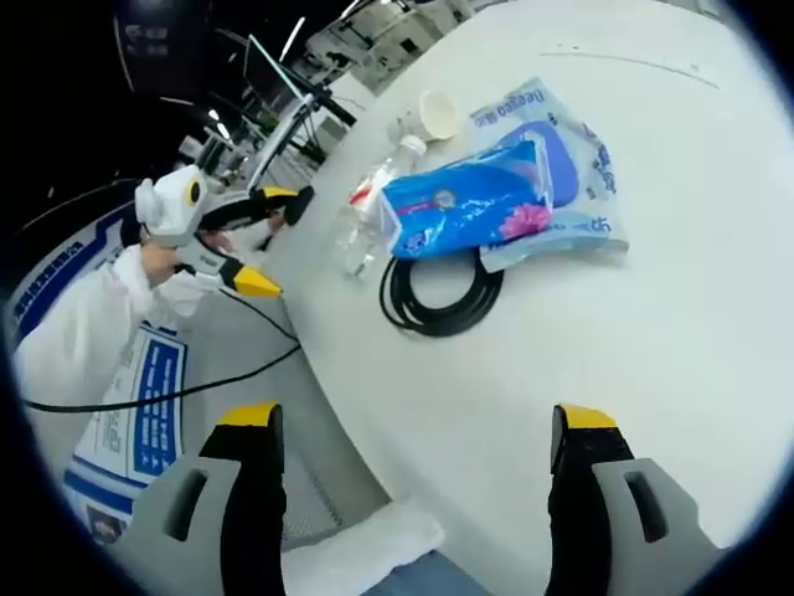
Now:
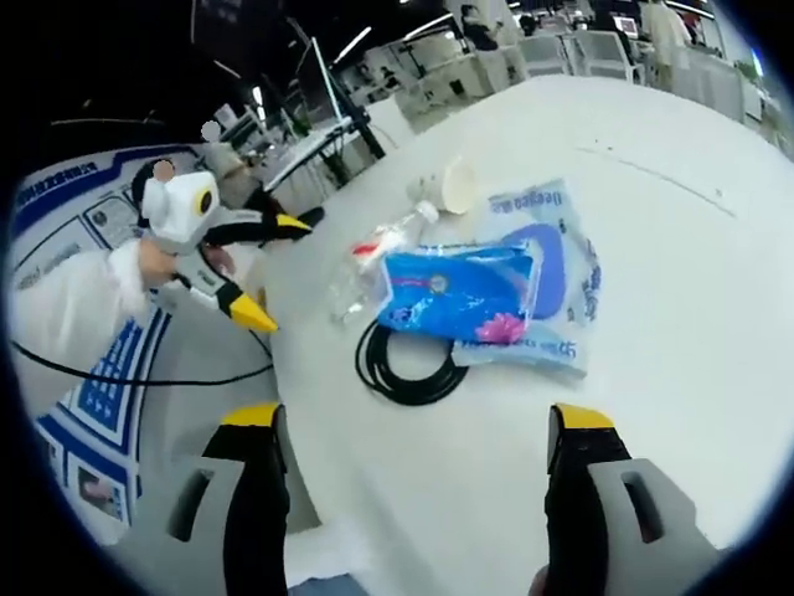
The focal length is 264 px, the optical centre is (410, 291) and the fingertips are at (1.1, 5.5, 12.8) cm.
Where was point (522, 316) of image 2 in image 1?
[542, 201]
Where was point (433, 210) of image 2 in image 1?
[419, 142]
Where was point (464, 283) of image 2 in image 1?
[472, 190]
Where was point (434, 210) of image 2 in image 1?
[420, 142]
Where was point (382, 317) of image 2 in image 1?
[396, 250]
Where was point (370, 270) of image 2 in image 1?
[371, 215]
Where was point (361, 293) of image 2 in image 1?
[370, 243]
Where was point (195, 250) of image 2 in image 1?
[193, 238]
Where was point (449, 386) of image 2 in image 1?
[488, 301]
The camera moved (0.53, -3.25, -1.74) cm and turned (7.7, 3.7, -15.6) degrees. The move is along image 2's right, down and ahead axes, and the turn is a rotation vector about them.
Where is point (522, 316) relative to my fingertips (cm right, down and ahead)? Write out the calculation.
Match in image 1: (542, 201)
Lens distortion: too large to triangulate
Estimated depth ≈ 17.9 cm
Right of the camera ≈ 8.1 cm
Down from the camera ≈ 1.8 cm
From the fingertips = (right, down, depth) - fingertips = (8.1, 1.8, 17.9) - (1.1, 5.5, 12.8) = (7.0, -3.7, 5.1) cm
Between the fingers? no
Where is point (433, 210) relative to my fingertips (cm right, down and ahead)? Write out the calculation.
Match in image 1: (419, 142)
Lens distortion: too large to triangulate
Estimated depth ≈ 31.0 cm
Right of the camera ≈ 2.8 cm
Down from the camera ≈ -9.8 cm
From the fingertips = (right, down, depth) - fingertips = (2.8, -9.8, 31.0) - (1.1, 5.5, 12.8) = (1.7, -15.3, 18.2) cm
Between the fingers? no
